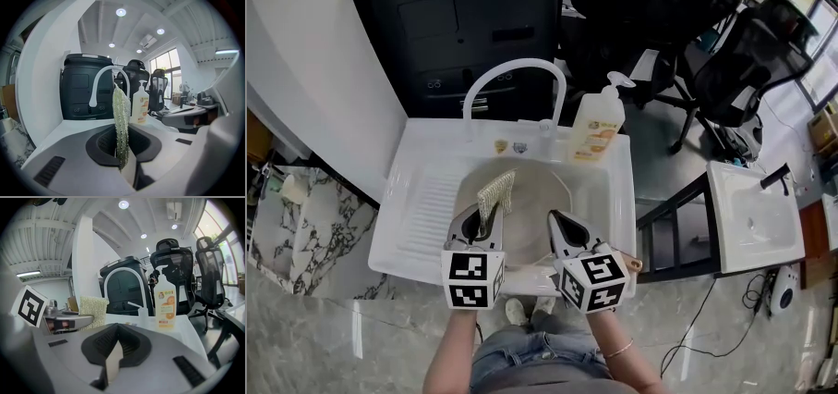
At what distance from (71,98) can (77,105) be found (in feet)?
0.255

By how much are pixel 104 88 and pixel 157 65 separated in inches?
260.55

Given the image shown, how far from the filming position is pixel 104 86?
1.725ft

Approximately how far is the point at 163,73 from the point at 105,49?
5650 millimetres

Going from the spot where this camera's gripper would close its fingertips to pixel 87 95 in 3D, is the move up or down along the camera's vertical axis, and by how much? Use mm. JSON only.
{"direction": "up", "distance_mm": 61}

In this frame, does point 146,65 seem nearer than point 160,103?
No

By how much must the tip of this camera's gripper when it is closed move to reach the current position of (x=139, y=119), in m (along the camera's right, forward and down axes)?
(0.110, 0.249, 0.104)

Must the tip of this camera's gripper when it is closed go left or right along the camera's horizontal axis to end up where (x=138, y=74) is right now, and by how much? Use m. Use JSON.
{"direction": "right", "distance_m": 0.222}

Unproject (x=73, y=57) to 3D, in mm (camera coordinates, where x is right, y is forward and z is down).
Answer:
(-382, 326, -305)

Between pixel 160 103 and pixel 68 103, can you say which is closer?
pixel 68 103

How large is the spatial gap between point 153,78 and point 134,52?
6.339 metres

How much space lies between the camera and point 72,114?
409 millimetres

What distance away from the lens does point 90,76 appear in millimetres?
455

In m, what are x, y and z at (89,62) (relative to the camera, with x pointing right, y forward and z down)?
(-0.280, 0.423, -0.299)

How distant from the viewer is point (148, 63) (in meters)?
5.666

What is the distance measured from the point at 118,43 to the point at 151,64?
13.711 ft

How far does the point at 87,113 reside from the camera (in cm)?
46.3

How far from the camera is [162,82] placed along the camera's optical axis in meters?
1.041

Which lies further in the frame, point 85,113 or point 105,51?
point 105,51

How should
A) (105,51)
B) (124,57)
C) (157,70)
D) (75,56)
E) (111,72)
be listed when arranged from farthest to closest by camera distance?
(124,57)
(105,51)
(157,70)
(111,72)
(75,56)

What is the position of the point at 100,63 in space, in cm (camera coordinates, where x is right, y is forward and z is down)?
(-20.1, 47.3, -30.6)

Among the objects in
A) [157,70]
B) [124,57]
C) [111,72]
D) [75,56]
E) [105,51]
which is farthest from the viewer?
[124,57]

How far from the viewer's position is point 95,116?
498mm

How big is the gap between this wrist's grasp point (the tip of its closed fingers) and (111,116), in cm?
51.5

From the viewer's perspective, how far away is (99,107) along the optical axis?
515 millimetres

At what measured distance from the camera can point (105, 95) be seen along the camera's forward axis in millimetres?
537

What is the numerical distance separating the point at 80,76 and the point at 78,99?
0.661 feet
